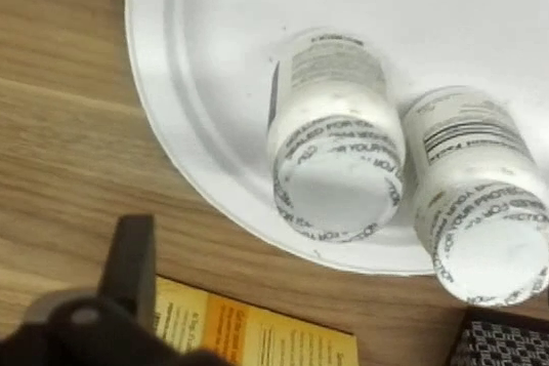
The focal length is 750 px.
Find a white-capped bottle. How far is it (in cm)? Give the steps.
Position in the image: (337, 148)
Edges: (267, 135), (403, 135)
Apparent size = 403 - 267 = 136 px
True size ≈ 4.2 cm
Depth = focal length · true size / apparent size = 750 · 4.2 / 136 = 23.2 cm
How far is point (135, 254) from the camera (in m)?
0.135
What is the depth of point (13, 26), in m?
0.309
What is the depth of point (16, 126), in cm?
33.2
